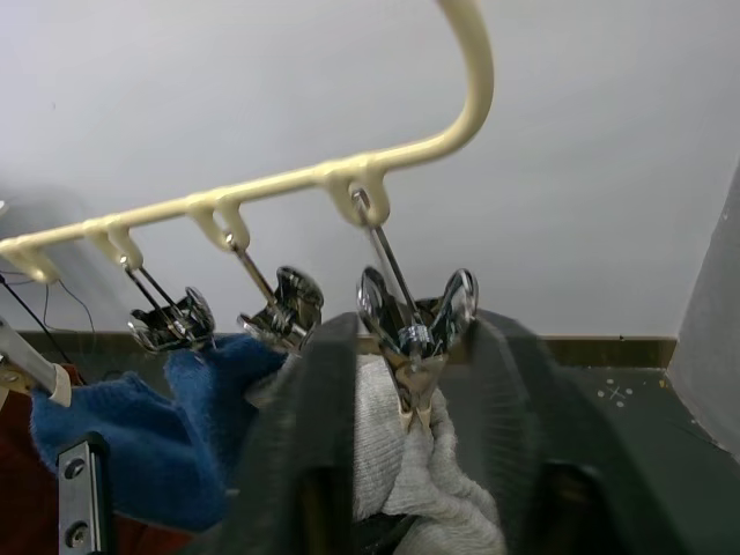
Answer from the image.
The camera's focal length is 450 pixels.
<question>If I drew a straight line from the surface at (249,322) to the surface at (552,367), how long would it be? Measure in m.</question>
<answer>0.10 m</answer>
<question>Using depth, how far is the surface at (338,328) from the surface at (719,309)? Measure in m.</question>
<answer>0.95 m</answer>
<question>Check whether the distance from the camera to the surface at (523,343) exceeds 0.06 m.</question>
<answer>yes</answer>
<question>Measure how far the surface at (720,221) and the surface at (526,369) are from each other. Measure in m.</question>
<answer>0.90 m</answer>
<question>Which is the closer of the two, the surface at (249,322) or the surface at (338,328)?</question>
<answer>the surface at (338,328)</answer>
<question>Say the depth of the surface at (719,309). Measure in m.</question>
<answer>0.80 m</answer>
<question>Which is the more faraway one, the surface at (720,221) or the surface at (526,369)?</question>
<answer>the surface at (720,221)</answer>
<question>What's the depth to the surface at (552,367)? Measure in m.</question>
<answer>0.08 m</answer>
